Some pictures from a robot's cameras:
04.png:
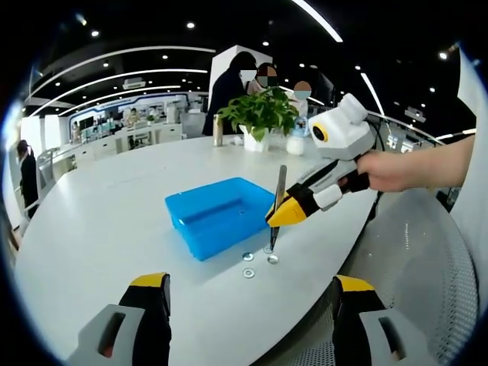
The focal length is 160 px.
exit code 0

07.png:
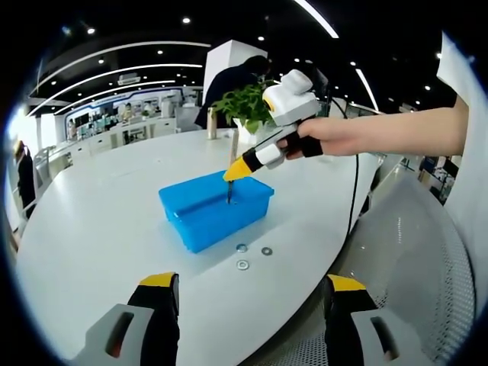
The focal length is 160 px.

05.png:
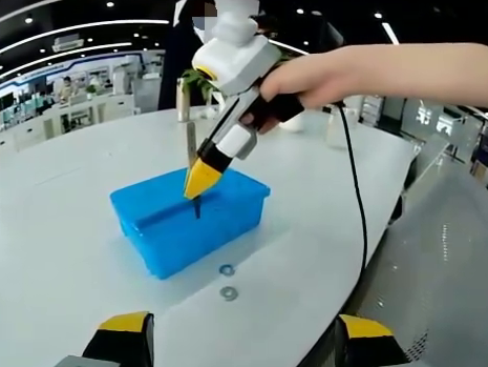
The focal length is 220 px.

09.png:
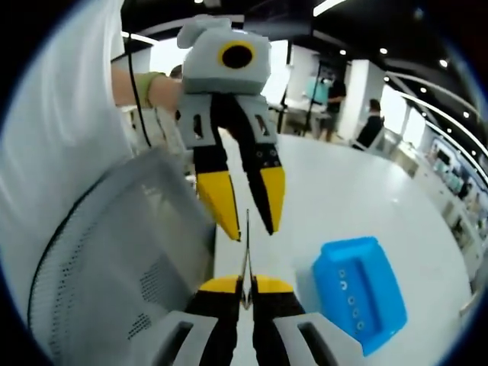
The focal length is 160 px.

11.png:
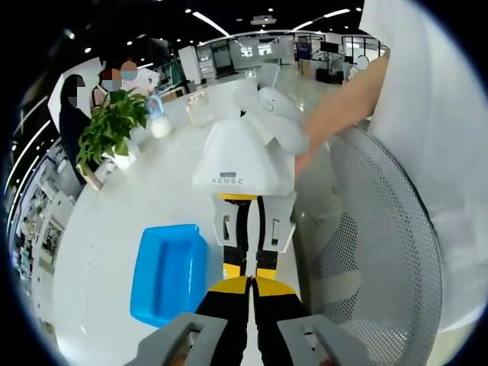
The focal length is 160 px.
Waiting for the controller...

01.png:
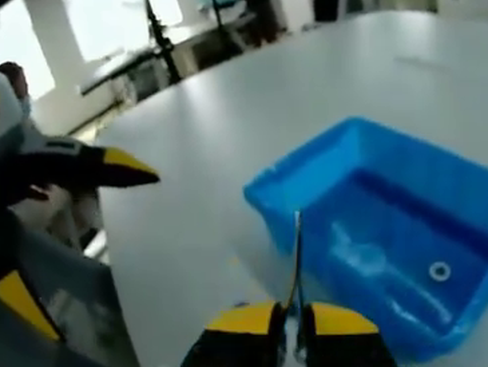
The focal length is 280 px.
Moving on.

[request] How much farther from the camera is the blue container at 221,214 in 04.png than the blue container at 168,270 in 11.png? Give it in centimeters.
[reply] 6.5
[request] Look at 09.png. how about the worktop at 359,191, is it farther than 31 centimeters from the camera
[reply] Yep
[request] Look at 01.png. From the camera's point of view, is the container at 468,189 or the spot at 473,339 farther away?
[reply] container at 468,189
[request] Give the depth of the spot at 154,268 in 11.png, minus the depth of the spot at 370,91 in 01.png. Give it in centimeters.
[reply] -13.8
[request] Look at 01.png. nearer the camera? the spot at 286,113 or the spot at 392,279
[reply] spot at 392,279
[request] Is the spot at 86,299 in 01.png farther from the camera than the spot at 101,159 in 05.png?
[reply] Nope
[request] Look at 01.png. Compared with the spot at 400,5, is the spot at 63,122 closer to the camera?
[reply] Nope
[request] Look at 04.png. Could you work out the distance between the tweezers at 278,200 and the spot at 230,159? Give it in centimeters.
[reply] 48.8
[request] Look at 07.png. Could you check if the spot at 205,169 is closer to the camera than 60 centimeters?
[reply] Yep
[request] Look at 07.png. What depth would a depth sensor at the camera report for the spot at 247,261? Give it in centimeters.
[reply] 21.3
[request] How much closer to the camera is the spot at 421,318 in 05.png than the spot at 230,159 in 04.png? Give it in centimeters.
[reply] 54.2
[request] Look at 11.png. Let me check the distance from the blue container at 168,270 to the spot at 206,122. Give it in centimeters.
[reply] 55.4
